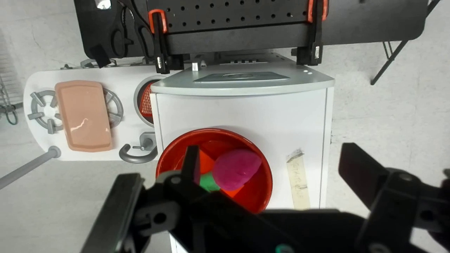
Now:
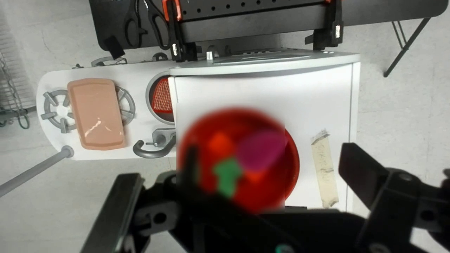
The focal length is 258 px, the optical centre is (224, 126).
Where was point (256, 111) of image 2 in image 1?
[232, 132]
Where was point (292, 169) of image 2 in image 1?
[265, 187]
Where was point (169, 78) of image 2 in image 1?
[151, 94]
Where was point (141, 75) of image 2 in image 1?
[129, 79]
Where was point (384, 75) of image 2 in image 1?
[371, 83]
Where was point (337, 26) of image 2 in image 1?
[317, 47]
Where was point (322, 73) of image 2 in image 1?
[298, 95]
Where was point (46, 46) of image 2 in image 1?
[35, 42]
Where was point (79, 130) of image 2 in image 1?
[66, 131]
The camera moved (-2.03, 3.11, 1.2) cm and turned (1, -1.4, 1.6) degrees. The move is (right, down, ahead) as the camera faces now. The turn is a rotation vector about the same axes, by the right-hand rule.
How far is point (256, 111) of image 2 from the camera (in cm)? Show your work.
Same point in image 1: (232, 132)
Lens distortion: small
Without the rotation = (232, 132) rotated by (-1, 1.4, -1.6) degrees = (239, 136)
Shift in y = 136 − 111 = 25 px
Pixels from centre = 136 − 126 = 10 px
Depth = (focal length × move down − pixels from centre × move ahead) / shift = (258 × 3.11 − 10 × 1.2) / 25 = (802.38 − 12) / 25 = 790.38 / 25 = 31.6 cm
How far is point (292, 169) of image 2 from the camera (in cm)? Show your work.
Same point in image 1: (265, 187)
Lens distortion: small
Without the rotation = (265, 187) rotated by (-1, 1.4, -1.6) degrees = (273, 191)
Shift in y = 191 − 169 = 22 px
Pixels from centre = 191 − 126 = 65 px
Depth = (focal length × move down − pixels from centre × move ahead) / shift = (258 × 3.11 − 65 × 1.2) / 22 = (802.38 − 78) / 22 = 724.38 / 22 = 32.9 cm
